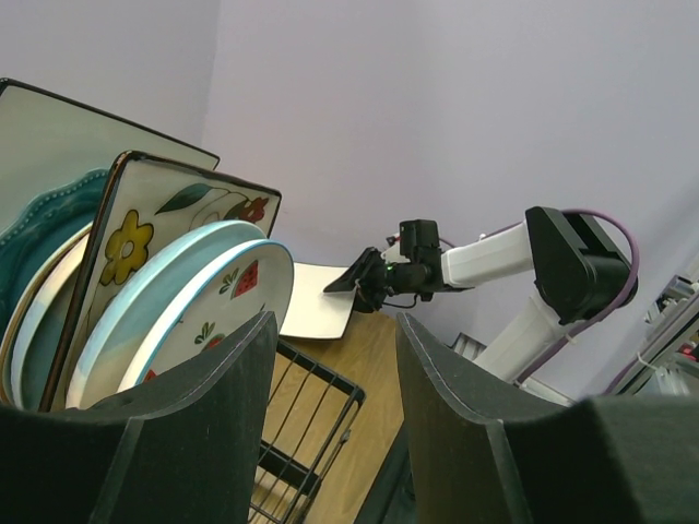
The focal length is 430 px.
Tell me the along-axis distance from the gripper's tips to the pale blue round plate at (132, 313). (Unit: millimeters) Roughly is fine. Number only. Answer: 51
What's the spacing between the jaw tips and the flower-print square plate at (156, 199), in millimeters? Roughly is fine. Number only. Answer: 171
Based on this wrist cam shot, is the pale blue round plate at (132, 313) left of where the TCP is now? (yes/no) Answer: Yes
